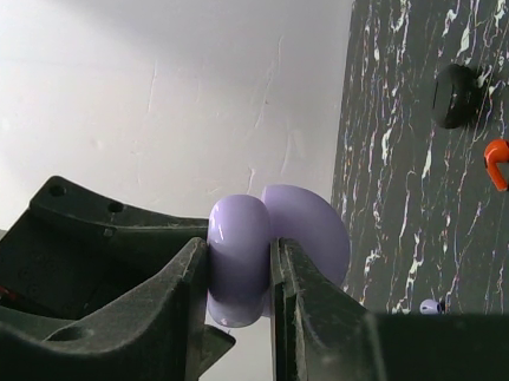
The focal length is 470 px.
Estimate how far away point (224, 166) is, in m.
0.815
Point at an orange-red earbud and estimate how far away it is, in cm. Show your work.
Pixel: (497, 152)
Edge pixels: (498, 139), (498, 189)
Span in pixels = 189 - 139 = 50 px
True span ≈ 3.1 cm
Depth = focal length · true span / span in pixels = 470 · 3.1 / 50 = 29.1 cm
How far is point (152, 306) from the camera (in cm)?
8.7
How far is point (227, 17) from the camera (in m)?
0.774
